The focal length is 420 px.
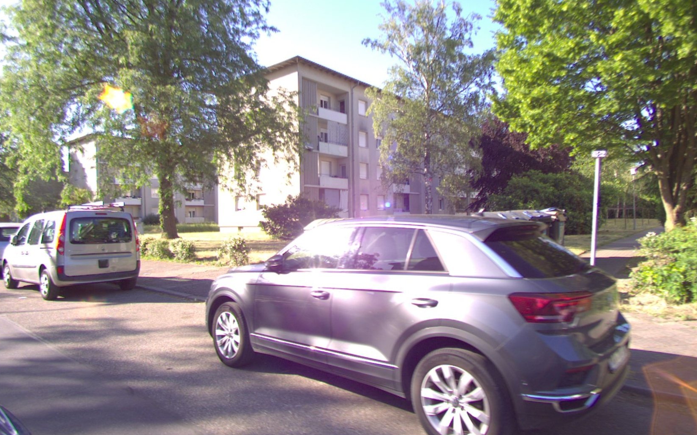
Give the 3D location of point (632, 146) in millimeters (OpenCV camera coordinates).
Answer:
(6786, -1662, 10099)

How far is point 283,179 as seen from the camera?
32850 mm

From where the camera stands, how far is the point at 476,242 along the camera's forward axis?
2.77 metres

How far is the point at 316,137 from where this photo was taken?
111 feet

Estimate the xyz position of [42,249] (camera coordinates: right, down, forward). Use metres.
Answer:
(-6.23, 0.63, 8.54)

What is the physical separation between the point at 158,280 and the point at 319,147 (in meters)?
24.6

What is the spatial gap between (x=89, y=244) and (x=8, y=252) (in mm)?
3186

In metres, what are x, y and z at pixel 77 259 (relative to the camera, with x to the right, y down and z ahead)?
(-5.43, 0.82, 8.41)

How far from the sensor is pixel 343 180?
35.9 m

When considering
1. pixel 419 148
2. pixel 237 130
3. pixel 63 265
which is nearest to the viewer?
pixel 63 265

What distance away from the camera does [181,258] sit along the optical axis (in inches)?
570

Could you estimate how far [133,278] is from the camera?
9.56 m

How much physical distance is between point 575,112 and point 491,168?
32.0 m

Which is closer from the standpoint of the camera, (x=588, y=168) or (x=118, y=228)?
(x=118, y=228)

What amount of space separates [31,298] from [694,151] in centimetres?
1476

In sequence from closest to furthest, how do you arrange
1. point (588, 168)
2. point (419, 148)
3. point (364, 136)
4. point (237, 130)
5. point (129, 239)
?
point (129, 239) → point (237, 130) → point (419, 148) → point (364, 136) → point (588, 168)

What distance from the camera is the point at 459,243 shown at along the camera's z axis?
2.86 m

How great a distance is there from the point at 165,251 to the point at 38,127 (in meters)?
8.17

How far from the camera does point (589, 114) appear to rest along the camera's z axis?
29.6 ft

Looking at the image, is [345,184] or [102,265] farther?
[345,184]

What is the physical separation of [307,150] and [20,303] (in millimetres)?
23248

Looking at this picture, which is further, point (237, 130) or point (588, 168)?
point (588, 168)

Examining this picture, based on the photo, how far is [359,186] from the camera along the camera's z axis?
37331 mm
